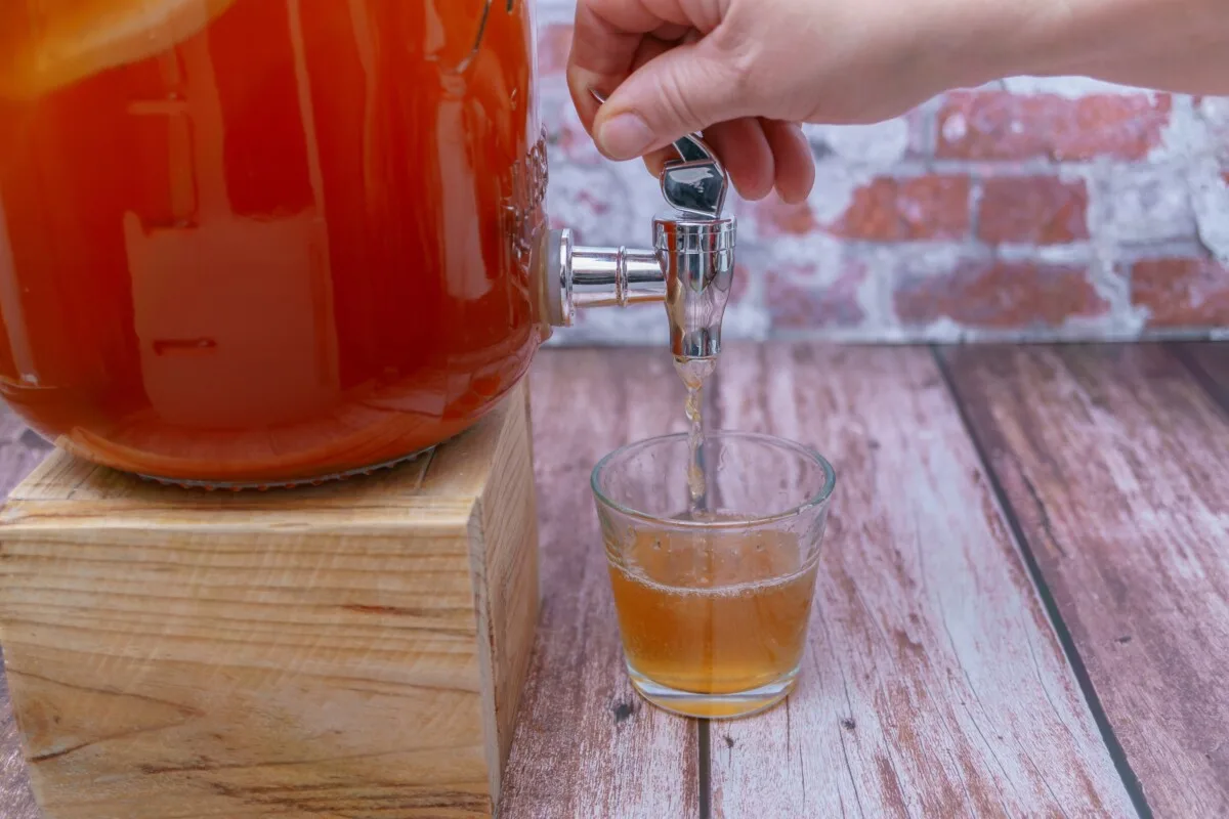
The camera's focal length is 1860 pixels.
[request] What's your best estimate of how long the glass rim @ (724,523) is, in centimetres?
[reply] Roughly 7.6 cm.
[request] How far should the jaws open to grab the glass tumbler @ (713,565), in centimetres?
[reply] Roughly 8.7 cm.
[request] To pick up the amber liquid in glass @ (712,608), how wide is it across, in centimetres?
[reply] Roughly 5.9 cm.
